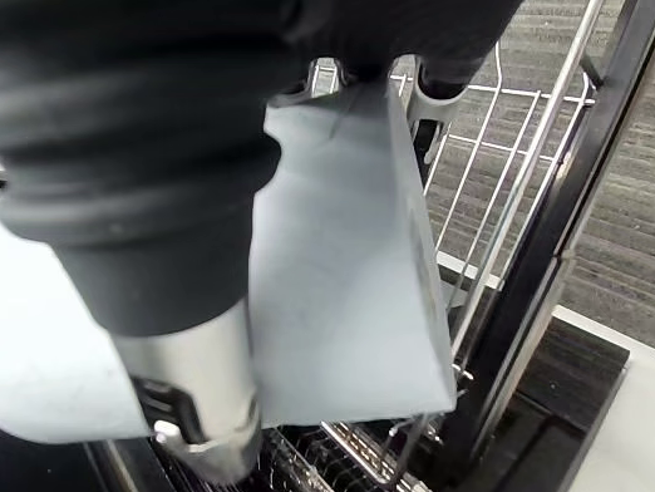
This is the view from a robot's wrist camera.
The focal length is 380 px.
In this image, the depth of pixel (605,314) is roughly 59.3 cm.
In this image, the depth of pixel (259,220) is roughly 8.2 cm.
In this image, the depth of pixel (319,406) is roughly 9.0 cm.
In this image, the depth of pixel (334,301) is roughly 8.1 cm.
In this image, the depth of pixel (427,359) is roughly 8.5 cm.
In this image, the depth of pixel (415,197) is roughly 8.8 cm.
